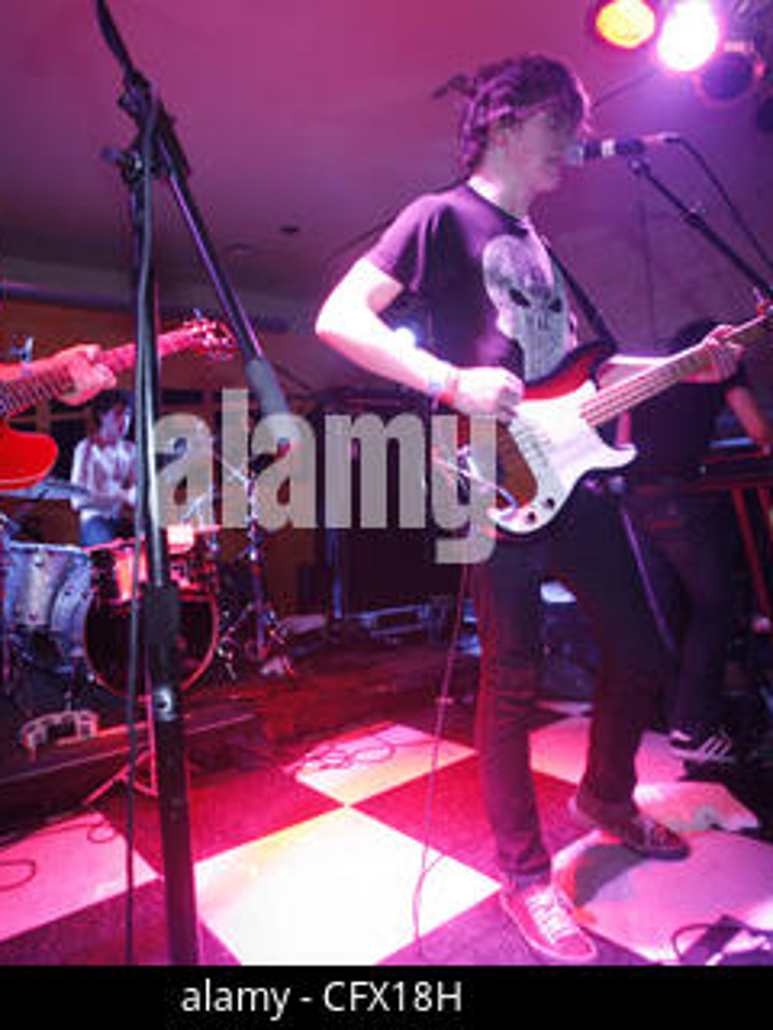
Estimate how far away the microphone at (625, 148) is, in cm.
165.9
